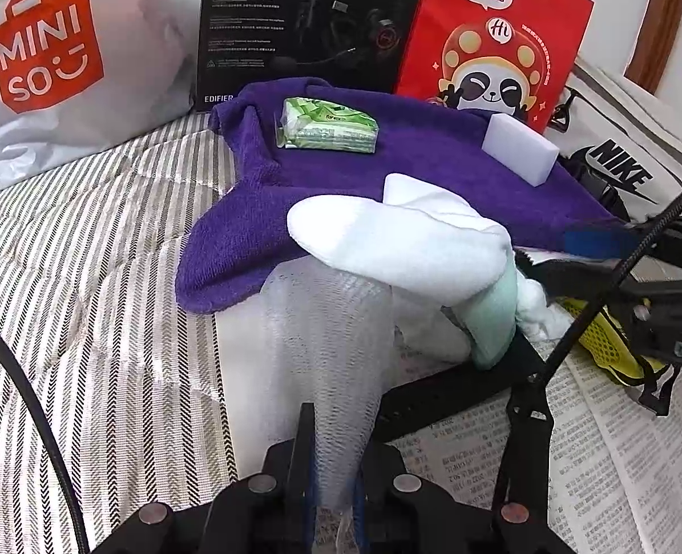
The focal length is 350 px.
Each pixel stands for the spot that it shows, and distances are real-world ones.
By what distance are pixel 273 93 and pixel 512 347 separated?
0.941 ft

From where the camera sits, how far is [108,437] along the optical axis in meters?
0.101

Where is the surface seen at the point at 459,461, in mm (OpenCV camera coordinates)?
(49, 73, 122)

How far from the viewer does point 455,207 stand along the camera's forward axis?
15.3 cm

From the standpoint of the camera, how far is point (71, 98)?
0.591 ft

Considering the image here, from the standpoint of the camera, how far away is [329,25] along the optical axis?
0.923ft

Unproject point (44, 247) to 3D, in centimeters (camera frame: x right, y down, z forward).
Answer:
(-18.4, -2.7, 16.1)

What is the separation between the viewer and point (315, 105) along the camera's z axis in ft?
0.897

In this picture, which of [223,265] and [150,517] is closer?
[150,517]

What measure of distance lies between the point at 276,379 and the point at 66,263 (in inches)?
5.72

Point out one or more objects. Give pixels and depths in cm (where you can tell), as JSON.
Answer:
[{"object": "newspaper", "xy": [594, 473], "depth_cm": 12.2}, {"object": "black strap", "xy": [451, 387], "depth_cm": 14.3}, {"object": "red panda bag", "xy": [497, 45]}, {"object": "black headset box", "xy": [314, 16]}, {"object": "Miniso bag", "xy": [46, 62]}, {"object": "striped bedding", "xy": [52, 330], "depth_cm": 12.5}]

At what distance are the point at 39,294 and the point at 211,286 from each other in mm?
104

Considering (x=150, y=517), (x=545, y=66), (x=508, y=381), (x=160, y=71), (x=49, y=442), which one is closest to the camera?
(x=150, y=517)

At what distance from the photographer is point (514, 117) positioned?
38.7 centimetres

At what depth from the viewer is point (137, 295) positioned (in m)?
0.150

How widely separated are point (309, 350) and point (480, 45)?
394 mm

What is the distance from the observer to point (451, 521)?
0.191ft

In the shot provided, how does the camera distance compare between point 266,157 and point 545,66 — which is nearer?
point 266,157
